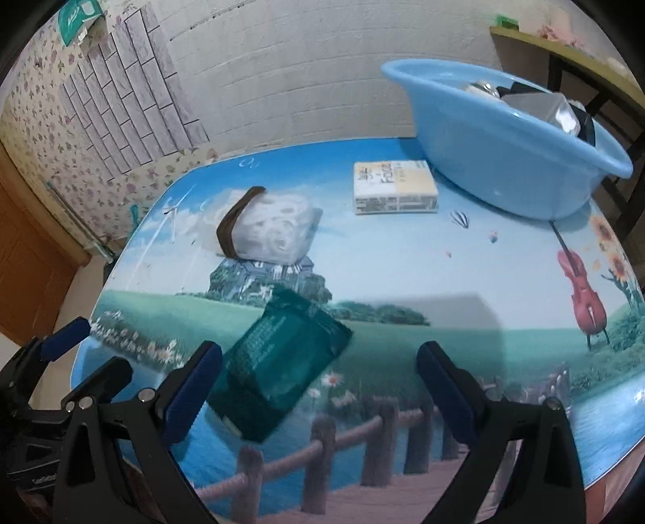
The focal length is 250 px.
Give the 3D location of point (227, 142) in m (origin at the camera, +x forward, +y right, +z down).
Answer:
(0.697, -0.305, -0.427)

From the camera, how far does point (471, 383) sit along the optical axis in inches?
2.79

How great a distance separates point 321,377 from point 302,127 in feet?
2.366

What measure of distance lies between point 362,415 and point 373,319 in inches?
2.09

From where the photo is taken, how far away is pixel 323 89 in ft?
1.788

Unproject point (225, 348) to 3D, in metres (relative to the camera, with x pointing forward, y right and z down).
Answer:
(0.139, -0.058, 0.048)

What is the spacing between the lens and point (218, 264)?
0.603ft

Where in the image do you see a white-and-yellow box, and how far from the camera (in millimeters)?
(395, 187), 165 millimeters

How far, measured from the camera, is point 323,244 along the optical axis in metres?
0.174

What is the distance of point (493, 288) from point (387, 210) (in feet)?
0.310

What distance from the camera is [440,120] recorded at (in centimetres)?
13.5

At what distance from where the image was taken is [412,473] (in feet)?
0.266

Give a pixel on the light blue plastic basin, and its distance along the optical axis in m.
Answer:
(503, 169), 0.121 m

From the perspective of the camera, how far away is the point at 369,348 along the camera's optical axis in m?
0.125

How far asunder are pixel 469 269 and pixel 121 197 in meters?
1.376

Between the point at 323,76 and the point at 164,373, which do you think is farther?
the point at 323,76

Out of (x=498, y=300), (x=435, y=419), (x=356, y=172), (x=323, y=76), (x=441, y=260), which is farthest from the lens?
(x=323, y=76)

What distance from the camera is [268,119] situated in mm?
632

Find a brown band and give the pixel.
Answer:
(229, 227)

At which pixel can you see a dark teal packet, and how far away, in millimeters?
(278, 362), 120 millimeters

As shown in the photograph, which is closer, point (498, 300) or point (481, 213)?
point (498, 300)
